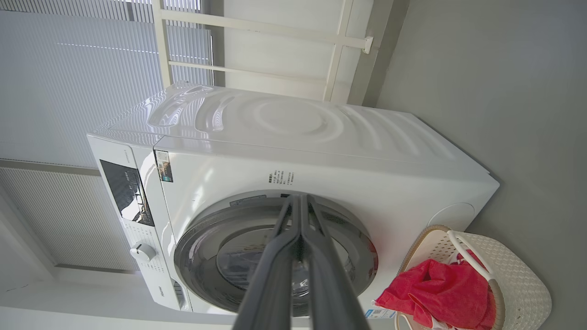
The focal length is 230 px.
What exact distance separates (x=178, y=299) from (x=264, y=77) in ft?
3.42

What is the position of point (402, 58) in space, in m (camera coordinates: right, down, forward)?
(0.462, -0.445, 0.938)

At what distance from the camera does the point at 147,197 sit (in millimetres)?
456

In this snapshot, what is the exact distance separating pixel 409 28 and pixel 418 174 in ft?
2.54

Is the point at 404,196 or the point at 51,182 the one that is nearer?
the point at 404,196

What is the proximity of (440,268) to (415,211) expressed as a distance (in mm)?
120

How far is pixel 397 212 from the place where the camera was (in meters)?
0.47

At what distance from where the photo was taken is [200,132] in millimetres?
453

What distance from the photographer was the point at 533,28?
41.9 cm

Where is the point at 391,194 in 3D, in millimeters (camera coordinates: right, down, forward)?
(195, 59, 444)

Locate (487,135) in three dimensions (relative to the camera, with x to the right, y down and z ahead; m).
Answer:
(0.460, -0.069, 0.519)

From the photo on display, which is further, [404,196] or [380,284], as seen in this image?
[380,284]

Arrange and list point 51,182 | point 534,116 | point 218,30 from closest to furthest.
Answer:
1. point 534,116
2. point 218,30
3. point 51,182

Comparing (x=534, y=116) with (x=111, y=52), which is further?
(x=111, y=52)

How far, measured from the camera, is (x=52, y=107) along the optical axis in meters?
1.26

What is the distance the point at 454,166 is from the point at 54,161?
2.13 meters

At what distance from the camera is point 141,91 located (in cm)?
124.3

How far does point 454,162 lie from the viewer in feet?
1.54

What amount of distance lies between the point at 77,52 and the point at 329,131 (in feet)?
4.70

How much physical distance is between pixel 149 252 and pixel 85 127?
50.24 inches

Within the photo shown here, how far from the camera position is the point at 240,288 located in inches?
23.99

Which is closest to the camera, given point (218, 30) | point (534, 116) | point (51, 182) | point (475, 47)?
point (534, 116)

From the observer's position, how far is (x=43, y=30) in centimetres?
105.8
